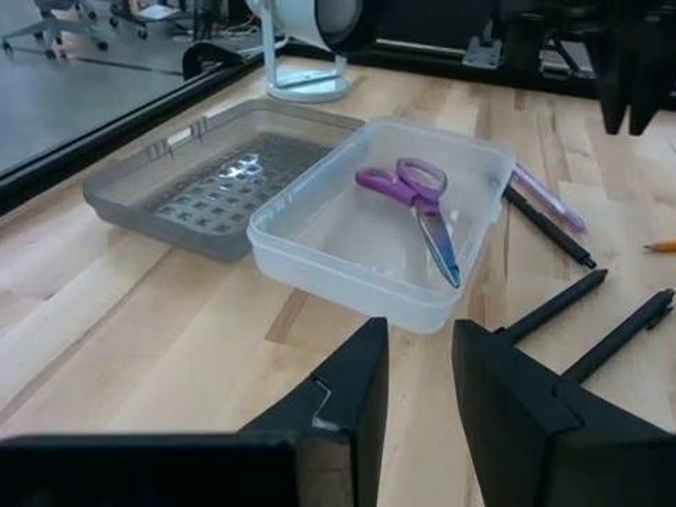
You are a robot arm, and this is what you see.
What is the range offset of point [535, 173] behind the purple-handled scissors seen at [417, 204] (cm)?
10.3 centimeters.
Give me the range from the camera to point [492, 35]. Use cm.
69.4 centimeters.
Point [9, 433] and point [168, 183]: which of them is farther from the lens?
Point [168, 183].
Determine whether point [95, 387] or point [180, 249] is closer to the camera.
Point [95, 387].
